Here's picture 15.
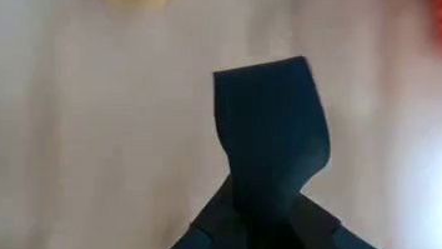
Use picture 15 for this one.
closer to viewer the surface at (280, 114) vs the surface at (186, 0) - the surface at (280, 114)
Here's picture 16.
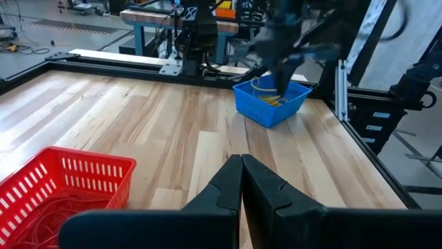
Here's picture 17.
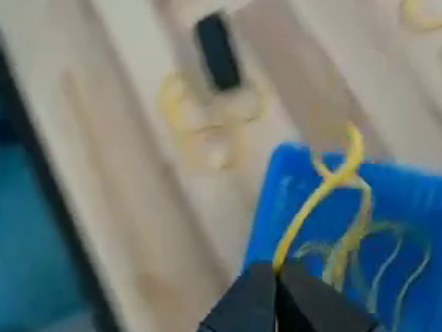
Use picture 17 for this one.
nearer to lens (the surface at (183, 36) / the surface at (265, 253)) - the surface at (265, 253)
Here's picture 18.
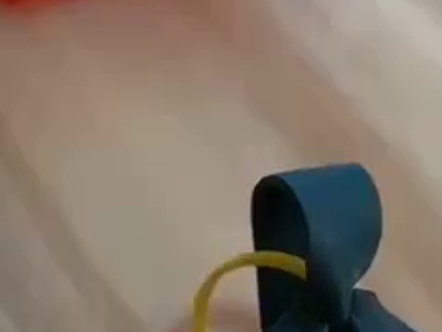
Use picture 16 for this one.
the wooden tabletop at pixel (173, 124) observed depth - 430 mm
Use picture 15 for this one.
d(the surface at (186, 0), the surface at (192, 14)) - 6 mm
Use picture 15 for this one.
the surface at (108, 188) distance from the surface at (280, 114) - 85 mm
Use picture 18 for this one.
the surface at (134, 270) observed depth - 194 mm
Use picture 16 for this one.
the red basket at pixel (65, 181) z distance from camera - 275 mm
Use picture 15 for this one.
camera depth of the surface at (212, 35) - 156 mm
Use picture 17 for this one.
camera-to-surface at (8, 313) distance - 603 mm
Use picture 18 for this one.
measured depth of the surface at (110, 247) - 197 mm
